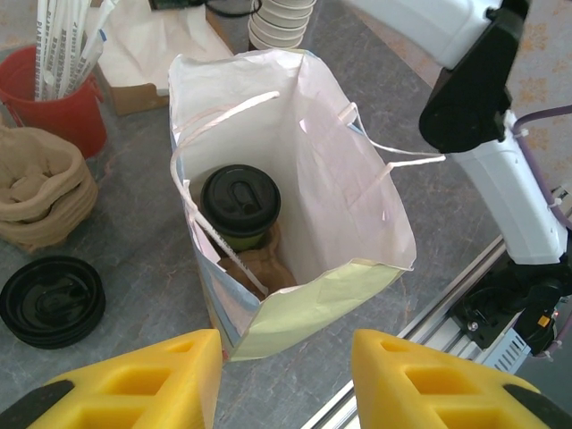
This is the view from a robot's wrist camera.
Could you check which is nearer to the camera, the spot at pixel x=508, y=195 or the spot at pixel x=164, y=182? The spot at pixel x=508, y=195
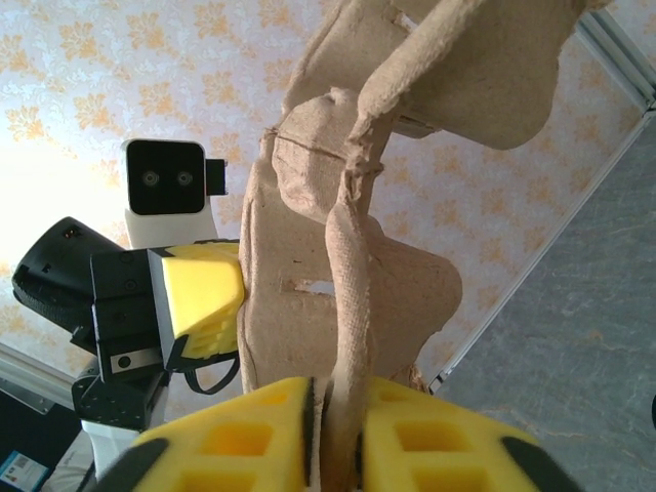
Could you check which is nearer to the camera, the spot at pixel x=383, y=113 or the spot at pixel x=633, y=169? The spot at pixel x=383, y=113
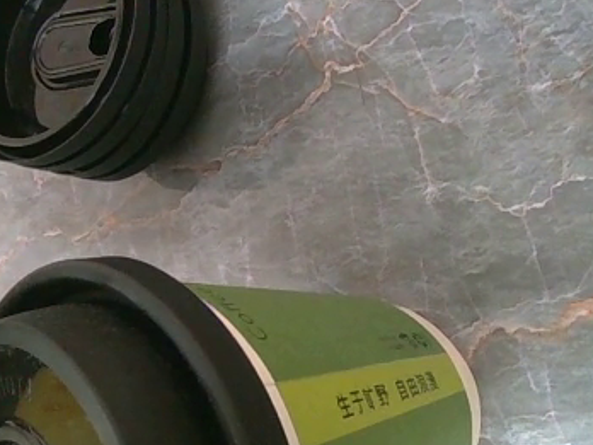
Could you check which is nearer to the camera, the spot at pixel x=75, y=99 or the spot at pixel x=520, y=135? The spot at pixel x=520, y=135
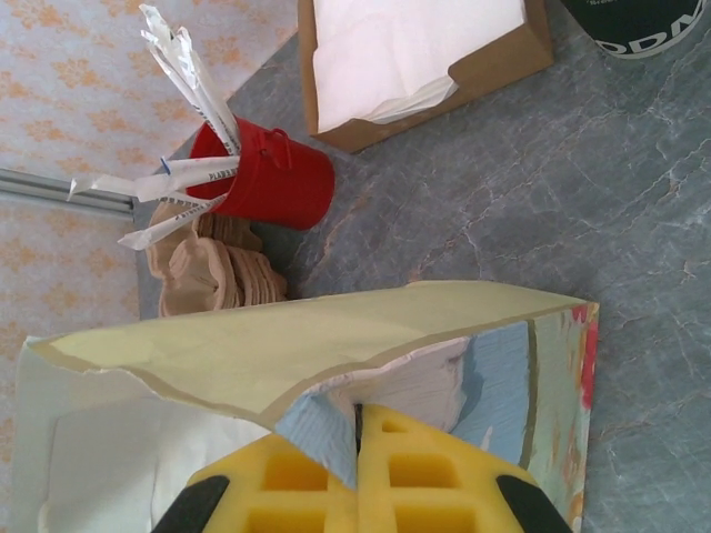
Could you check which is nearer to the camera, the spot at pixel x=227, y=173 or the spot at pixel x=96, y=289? The spot at pixel x=227, y=173
